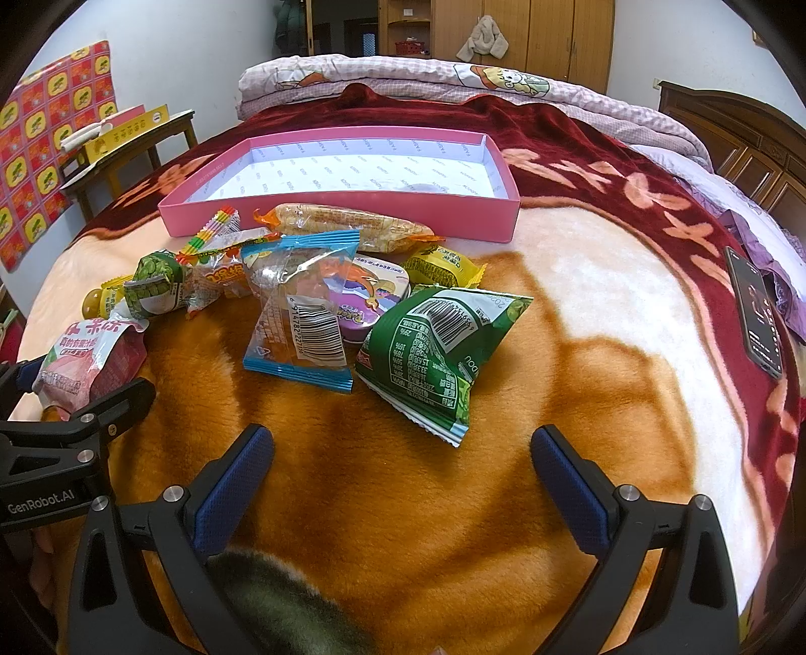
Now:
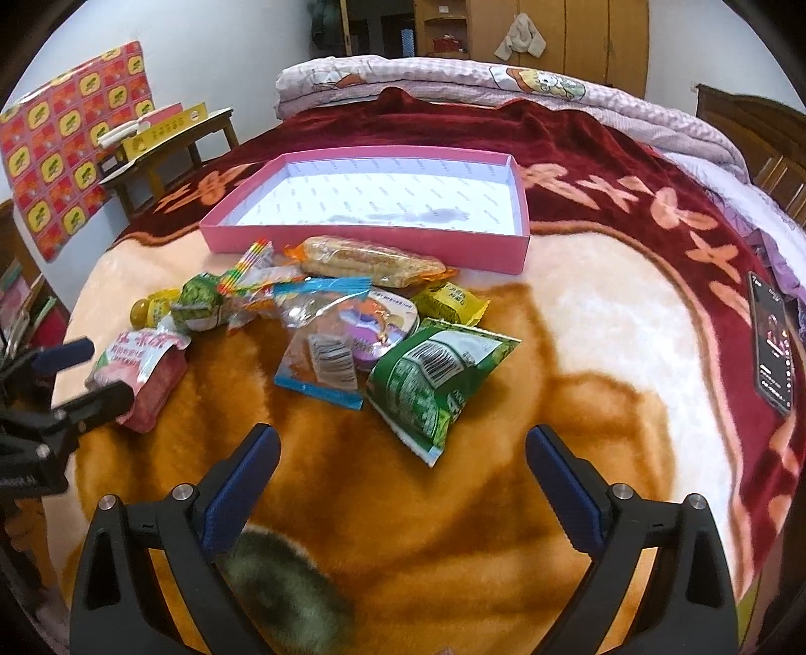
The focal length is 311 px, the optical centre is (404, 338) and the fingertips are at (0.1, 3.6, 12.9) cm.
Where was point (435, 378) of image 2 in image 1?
[446, 340]
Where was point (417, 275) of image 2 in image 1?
[407, 237]
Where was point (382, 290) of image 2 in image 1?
[365, 256]
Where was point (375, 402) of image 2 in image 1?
[369, 380]
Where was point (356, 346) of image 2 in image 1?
[342, 315]
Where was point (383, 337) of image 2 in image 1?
[373, 303]
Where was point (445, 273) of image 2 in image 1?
[436, 236]
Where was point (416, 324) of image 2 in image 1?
[408, 290]
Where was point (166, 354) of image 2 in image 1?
[123, 338]
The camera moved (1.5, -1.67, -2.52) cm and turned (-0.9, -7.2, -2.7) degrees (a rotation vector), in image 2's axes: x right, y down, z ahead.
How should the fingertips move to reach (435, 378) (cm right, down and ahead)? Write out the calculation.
Match in image 1: (446, 340)
Lens distortion: small
Corrected for the turn = (446, 340) rotated by (0.9, 7.2, 2.7) degrees = (487, 338)
Shift in x = 487 − 435 = 52 px
Pixels from centre = 487 − 404 = 83 px
Depth = (focal length × move right − pixels from centre × move ahead) / shift = (311 × 1.5 − 83 × (-2.52)) / 52 = (466.5 − (-209.16)) / 52 = 675.66 / 52 = 13.0 cm
Right of the camera = (x − centre x) × depth / focal length = (435 − 404) × 13.0 / 311 = 1.3 cm
Down from the camera = (y − centre y) × depth / focal length = (378 − 338) × 13.0 / 311 = 1.7 cm
From the fingertips = (right, down, depth) − fingertips = (1.3, 1.7, 13.0) − (0.1, 3.6, 12.9) = (1.2, -1.9, 0.1) cm
Between the fingers? no
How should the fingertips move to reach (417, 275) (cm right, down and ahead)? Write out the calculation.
Match in image 1: (407, 237)
Lens distortion: small
Corrected for the turn = (407, 237) rotated by (0.9, 7.2, 2.7) degrees = (451, 232)
Shift in y = 232 − 275 = -43 px
Pixels from centre = 232 − 338 = -106 px
Depth = (focal length × move down − pixels from centre × move ahead) / shift = (311 × (-1.67) − (-106) × (-2.52)) / (-43) = (-519.37 − 267.12) / (-43) = -786.49 / (-43) = 18.3 cm
Right of the camera = (x − centre x) × depth / focal length = (417 − 404) × 18.3 / 311 = 0.8 cm
Down from the camera = (y − centre y) × depth / focal length = (275 − 338) × 18.3 / 311 = -3.7 cm
From the fingertips = (right, down, depth) − fingertips = (0.8, -3.7, 18.3) − (0.1, 3.6, 12.9) = (0.7, -7.3, 5.4) cm
Between the fingers? no
